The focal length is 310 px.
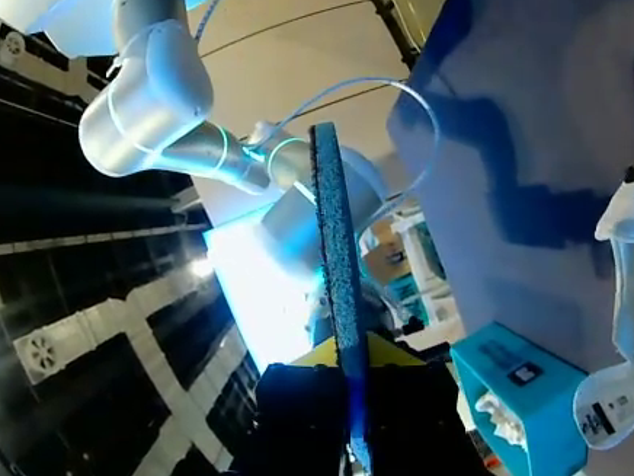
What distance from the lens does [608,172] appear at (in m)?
0.203

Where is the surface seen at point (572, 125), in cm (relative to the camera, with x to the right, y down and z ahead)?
(27.4, -11.9, 23.2)

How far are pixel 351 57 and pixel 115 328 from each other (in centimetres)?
518.8

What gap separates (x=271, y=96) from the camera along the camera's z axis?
2035mm

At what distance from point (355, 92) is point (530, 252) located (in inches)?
75.55

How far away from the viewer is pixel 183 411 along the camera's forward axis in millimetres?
4913

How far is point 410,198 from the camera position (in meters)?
2.122

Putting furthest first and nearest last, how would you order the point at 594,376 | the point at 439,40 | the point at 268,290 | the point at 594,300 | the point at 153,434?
the point at 153,434 → the point at 268,290 → the point at 439,40 → the point at 594,300 → the point at 594,376

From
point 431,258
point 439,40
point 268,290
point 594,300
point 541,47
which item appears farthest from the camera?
point 431,258

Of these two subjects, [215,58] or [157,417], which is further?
[157,417]

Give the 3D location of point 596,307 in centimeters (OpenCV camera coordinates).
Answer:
(37.0, 10.6, 27.9)

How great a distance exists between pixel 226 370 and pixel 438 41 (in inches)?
292.40

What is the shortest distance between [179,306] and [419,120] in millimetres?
6362

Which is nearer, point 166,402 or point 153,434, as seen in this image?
point 153,434

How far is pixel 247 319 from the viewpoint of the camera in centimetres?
177.5

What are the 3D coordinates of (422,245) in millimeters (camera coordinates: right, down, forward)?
(682, 53, 1920)

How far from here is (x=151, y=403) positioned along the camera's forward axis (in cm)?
431.1

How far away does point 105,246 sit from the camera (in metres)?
4.518

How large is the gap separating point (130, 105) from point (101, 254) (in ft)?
17.923

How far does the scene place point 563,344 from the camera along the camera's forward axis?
1.256ft

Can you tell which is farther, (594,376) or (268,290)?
(268,290)

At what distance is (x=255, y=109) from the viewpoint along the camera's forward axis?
6.700 feet

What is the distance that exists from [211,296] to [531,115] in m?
7.367
